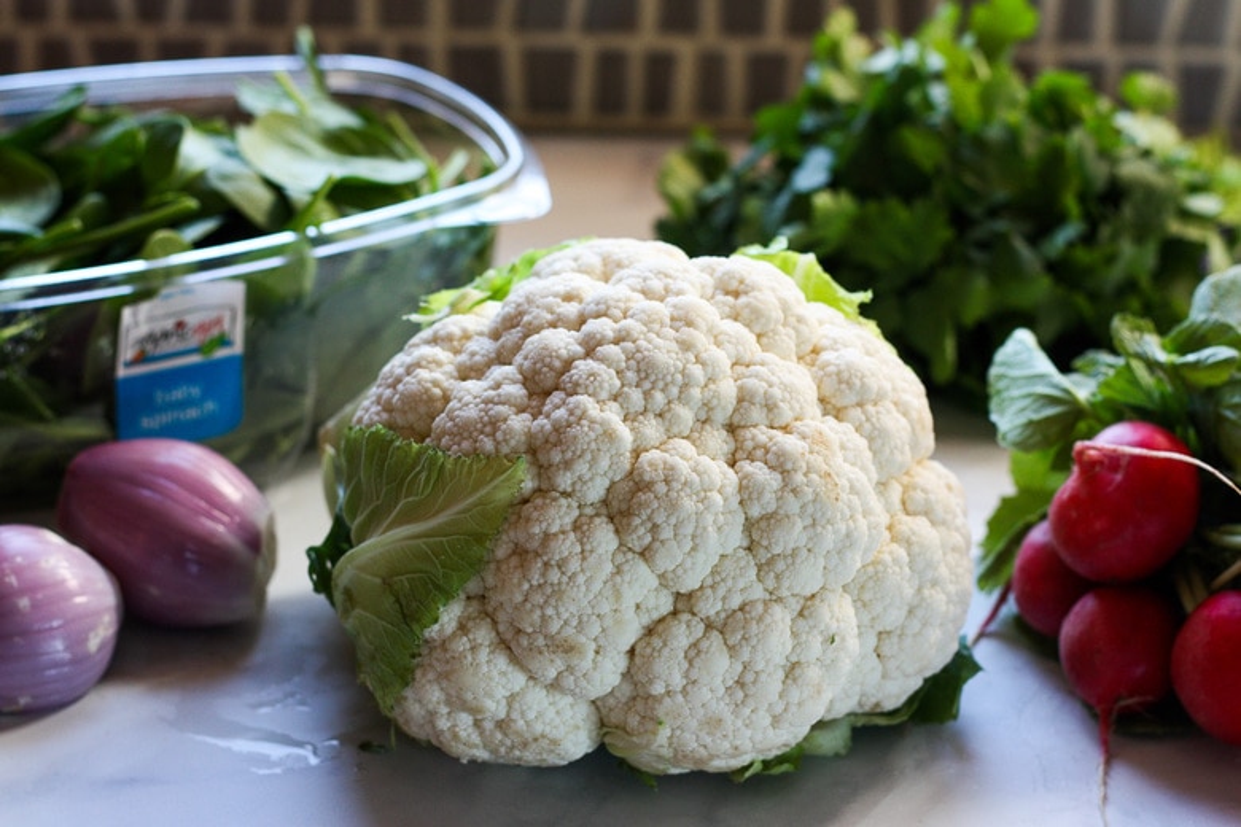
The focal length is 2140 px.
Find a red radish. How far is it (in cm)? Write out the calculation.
Location: (1119, 651)
Edges: (1104, 757), (1128, 586)
Apparent span = sqrt((1128 - 1104)**2 + (757 - 586)**2) = 173 px
True span ~ 4.4 cm
Depth = focal length * true span / apparent span = 2140 * 4.4 / 173 = 54.4 cm
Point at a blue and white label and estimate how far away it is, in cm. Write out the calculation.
Location: (182, 363)
Edges: (155, 434), (212, 282)
Apparent span = sqrt((212 - 155)**2 + (434 - 282)**2) = 162 px
True span ~ 4.6 cm
Depth = focal length * true span / apparent span = 2140 * 4.6 / 162 = 60.8 cm
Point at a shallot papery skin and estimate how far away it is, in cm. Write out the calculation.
Location: (172, 530)
Edges: (72, 462), (266, 594)
Apparent span = sqrt((266 - 72)**2 + (594 - 462)**2) = 235 px
True span ~ 6.2 cm
Depth = focal length * true span / apparent span = 2140 * 6.2 / 235 = 56.5 cm
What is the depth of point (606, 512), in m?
0.508
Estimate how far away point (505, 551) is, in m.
0.507
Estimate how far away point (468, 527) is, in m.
0.505
